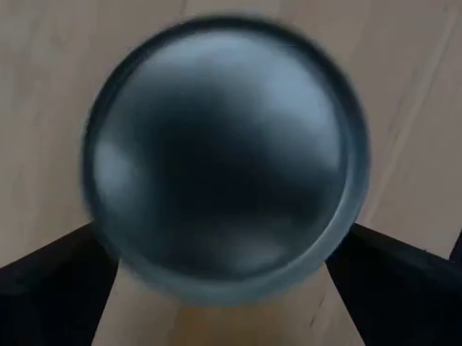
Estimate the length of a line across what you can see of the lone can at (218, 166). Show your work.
Real size: about 7.0 cm
Endpoints: (134, 272), (315, 46)
Size in pixels = sqrt((315 - 134)^2 + (272 - 46)^2) = 290 px
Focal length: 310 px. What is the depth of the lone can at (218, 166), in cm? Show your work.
Distance = focal length * real size / size in pixels = 310 * 7.0 / 290 = 7.5 cm
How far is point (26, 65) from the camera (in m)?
0.157
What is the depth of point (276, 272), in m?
0.079
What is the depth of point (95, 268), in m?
0.083
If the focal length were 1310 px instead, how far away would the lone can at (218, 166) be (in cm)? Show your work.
Distance = focal length * real size / size in pixels = 1310 * 7.0 / 290 = 31.6 cm
